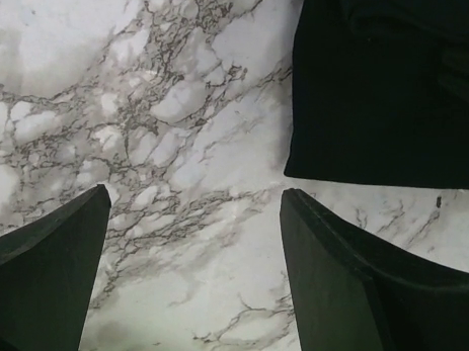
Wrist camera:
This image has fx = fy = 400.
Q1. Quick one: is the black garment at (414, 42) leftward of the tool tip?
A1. No

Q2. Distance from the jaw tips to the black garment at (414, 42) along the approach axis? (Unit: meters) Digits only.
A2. 0.123

